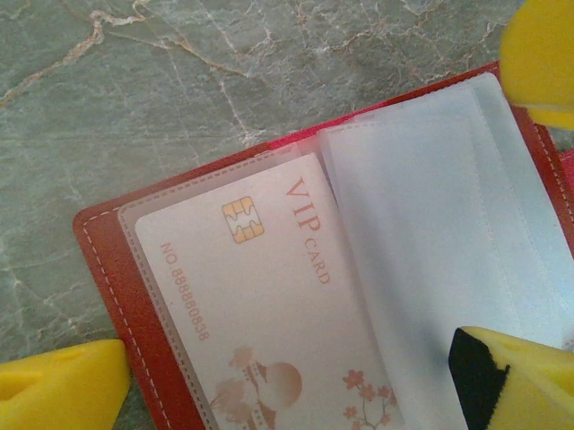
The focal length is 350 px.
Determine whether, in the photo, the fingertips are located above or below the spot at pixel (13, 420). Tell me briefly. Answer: In the photo, the fingertips are above the spot at pixel (13, 420).
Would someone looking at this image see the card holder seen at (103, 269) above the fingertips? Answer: Yes.
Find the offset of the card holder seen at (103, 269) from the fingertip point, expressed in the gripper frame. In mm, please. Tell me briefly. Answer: 50 mm left, 18 mm up and 9 mm forward, relative to the hand.
